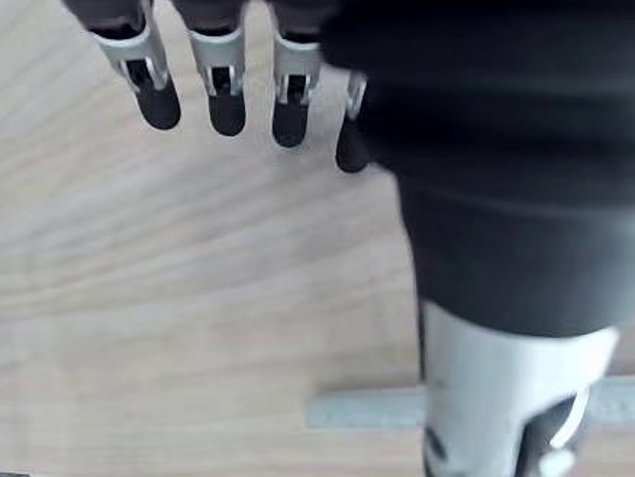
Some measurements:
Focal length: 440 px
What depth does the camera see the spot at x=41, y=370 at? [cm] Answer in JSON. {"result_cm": 30.7}
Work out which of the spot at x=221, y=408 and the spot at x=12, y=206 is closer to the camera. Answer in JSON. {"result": "spot at x=221, y=408"}
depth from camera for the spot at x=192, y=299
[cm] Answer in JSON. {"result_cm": 24.1}
